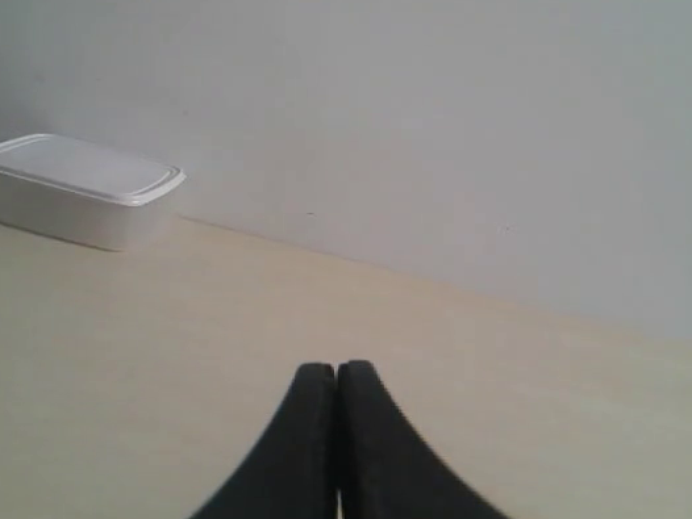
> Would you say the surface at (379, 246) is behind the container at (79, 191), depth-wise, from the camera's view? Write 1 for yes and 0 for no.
1
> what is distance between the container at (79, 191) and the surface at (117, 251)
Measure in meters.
0.07
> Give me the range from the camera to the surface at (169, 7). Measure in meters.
0.64
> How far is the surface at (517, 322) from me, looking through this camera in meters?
0.68
